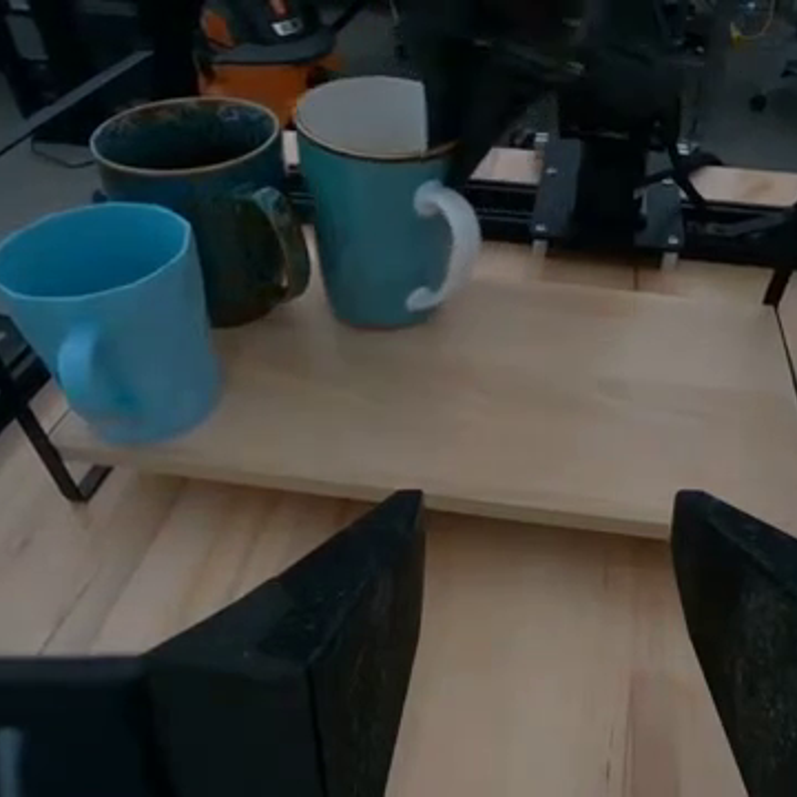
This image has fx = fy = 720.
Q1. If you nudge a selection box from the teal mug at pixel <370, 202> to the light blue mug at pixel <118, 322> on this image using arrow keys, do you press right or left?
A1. left

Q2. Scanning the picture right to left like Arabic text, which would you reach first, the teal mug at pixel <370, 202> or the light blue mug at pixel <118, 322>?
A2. the teal mug

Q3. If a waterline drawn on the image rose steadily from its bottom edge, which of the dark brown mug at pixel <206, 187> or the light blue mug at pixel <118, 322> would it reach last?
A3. the dark brown mug

